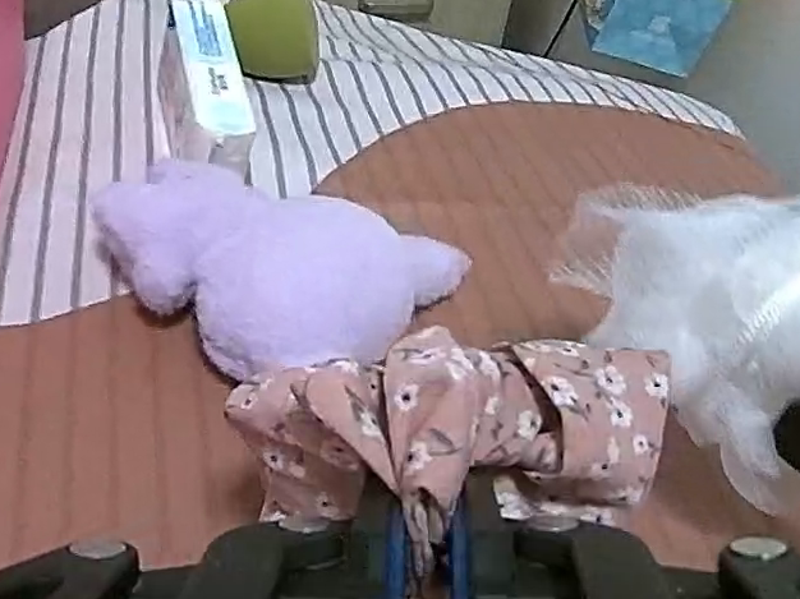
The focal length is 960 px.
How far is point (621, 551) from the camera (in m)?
0.096
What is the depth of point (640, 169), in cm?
43.7
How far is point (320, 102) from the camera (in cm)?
41.9
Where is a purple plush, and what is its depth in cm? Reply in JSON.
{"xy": [312, 279], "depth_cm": 26.8}
